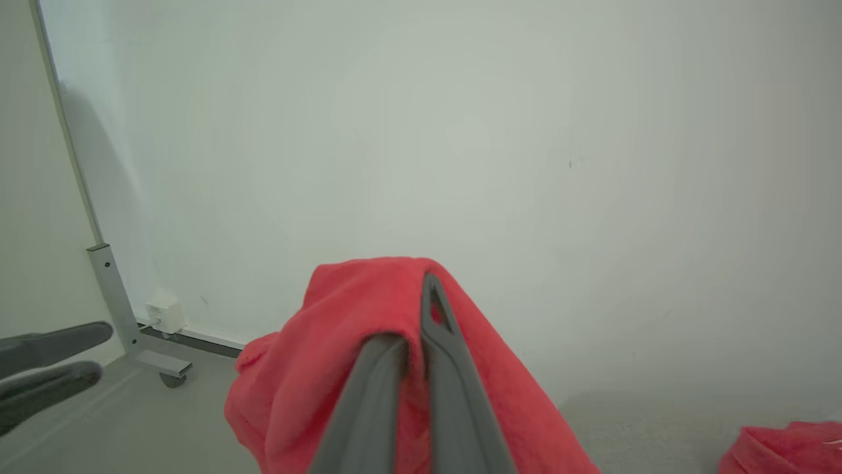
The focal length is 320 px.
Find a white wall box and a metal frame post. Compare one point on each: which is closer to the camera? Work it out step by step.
White wall box: pixel (164, 315), depth ≈ 88.6 cm
Metal frame post: pixel (111, 289), depth ≈ 73.9 cm
Comparison: 73.9 < 88.6
Answer: metal frame post
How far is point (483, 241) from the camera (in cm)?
60.2
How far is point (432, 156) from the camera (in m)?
0.571
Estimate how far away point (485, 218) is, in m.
0.584
